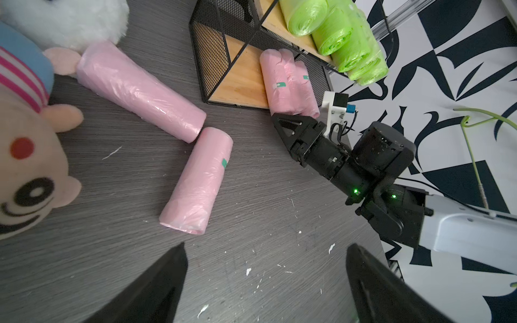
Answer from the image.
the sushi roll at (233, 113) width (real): Not in this picture.
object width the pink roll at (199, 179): 5.2 cm.
